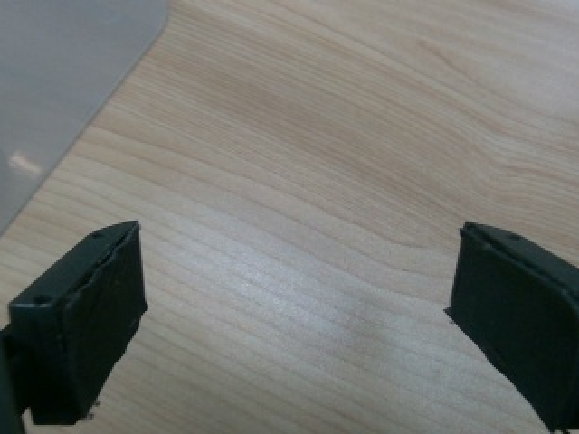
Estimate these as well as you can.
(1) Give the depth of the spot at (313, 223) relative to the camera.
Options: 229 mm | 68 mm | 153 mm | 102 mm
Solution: 153 mm
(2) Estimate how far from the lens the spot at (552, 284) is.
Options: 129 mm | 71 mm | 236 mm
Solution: 71 mm
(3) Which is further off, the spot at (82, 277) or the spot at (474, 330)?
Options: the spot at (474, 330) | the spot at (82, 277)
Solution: the spot at (474, 330)
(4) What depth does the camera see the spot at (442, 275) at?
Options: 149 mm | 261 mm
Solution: 149 mm
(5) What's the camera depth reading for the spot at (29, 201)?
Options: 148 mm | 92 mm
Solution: 148 mm
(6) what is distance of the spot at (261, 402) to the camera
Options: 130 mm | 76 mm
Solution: 130 mm
